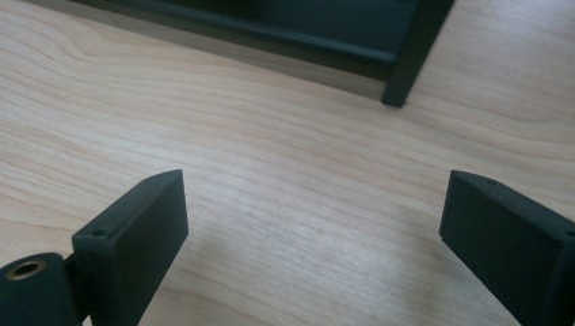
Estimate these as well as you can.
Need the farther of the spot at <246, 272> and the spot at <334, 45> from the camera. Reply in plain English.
The spot at <334, 45> is farther.
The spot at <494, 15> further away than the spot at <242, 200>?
yes
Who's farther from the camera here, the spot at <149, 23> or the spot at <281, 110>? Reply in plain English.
The spot at <149, 23> is the farther one.
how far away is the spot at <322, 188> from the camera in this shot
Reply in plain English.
It's about 9.1 cm away.
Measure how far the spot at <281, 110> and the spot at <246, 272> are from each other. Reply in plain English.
It comes to 5.6 cm.
